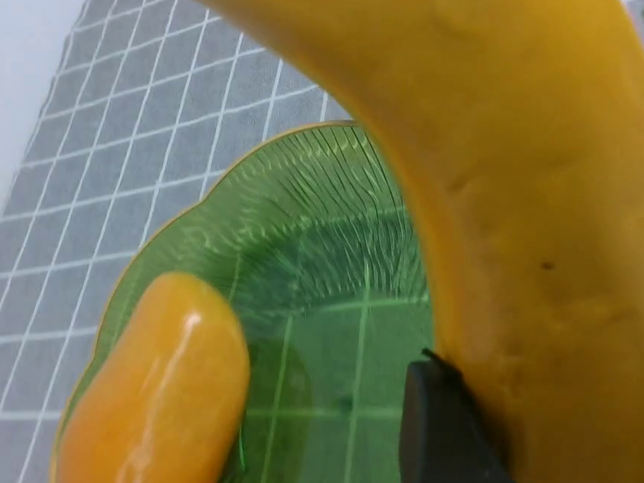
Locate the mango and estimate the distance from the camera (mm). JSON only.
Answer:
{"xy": [154, 391], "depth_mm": 273}

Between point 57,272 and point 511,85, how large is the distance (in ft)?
1.422

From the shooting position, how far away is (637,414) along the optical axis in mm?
91

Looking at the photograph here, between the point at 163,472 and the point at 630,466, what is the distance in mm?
208

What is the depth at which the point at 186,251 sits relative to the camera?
34.5 cm

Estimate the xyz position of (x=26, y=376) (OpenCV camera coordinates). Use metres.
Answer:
(-0.185, 0.085, 0.413)

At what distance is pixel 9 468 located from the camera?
0.377m

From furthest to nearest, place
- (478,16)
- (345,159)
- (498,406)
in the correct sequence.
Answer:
(345,159)
(498,406)
(478,16)

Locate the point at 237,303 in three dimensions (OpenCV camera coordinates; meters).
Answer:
(-0.043, 0.032, 0.344)

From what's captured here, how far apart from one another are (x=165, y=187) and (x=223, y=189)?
108mm

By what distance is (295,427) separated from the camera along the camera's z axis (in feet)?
0.993

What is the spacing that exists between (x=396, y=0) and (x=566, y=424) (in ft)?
0.192

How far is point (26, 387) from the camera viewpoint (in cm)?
40.7

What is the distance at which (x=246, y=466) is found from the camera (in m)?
0.303

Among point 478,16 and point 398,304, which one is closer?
point 478,16

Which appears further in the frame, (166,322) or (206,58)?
(206,58)

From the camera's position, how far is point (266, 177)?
34.5 centimetres

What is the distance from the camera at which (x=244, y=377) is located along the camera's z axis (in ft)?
0.982
